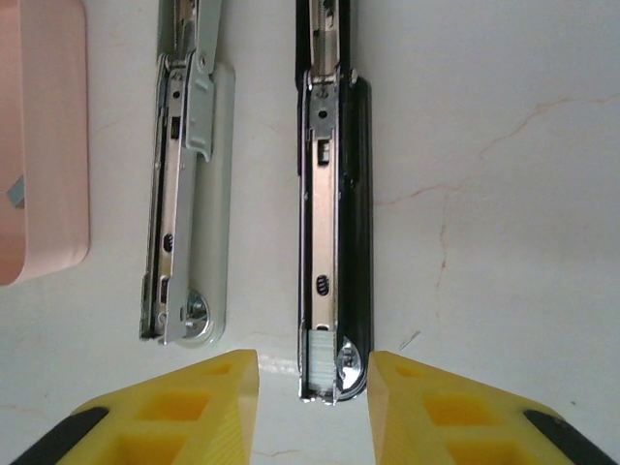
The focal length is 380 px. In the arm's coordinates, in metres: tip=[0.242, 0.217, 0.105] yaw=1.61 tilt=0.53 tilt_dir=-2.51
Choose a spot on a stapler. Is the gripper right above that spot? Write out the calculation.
Stapler: at (334, 194)
Where the gripper would land: (371, 300)
Gap right in the picture ≈ -0.012 m
Gap up in the picture ≈ 0.047 m
Picture right, in the arm's axes = (cos(yaw), sin(yaw)) = (cos(1.61), sin(1.61)) = (-0.039, 0.999)
Picture up, in the arm's axes = (-sin(yaw), cos(yaw)) = (-0.999, -0.039)
Move = gap right · picture right + gap up · picture up = -0.012 · (-0.039, 0.999) + 0.047 · (-0.999, -0.039) = (-0.046, -0.014) m
Goal = tip + move = (0.242, 0.217) + (-0.046, -0.014) = (0.196, 0.203) m
Distance to move = √((-0.046)² + (-0.014)²) = 0.048 m
Lined up (within 0.02 m)? 0.048 ≥ 0.02, so no
